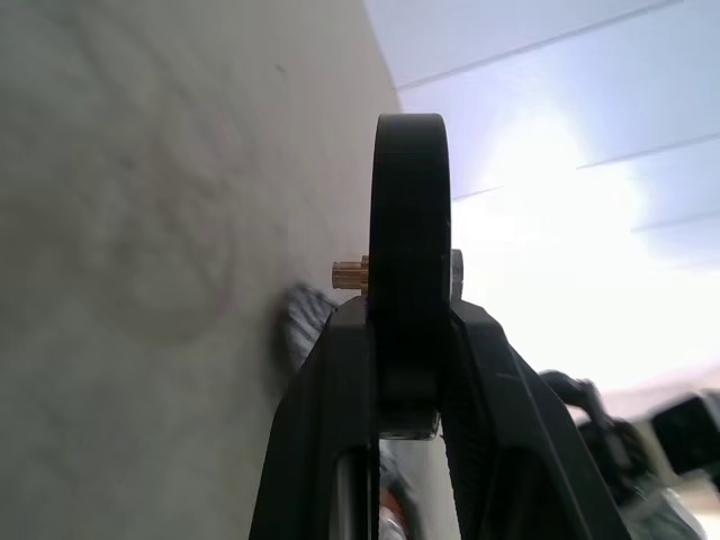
Q: From the camera, how far is point column 676, row 461? Reply in plain English.
A: The distance from the camera to point column 676, row 461 comes out to 258 millimeters.
Q: closer to camera: point column 132, row 221 or point column 227, row 251? Reply in plain English.
A: Between point column 132, row 221 and point column 227, row 251, the lens is nearest to point column 132, row 221.
Q: I'd like the distance from the camera to point column 387, row 78. Reply in plain English.
A: The camera sees point column 387, row 78 at a depth of 745 millimeters.
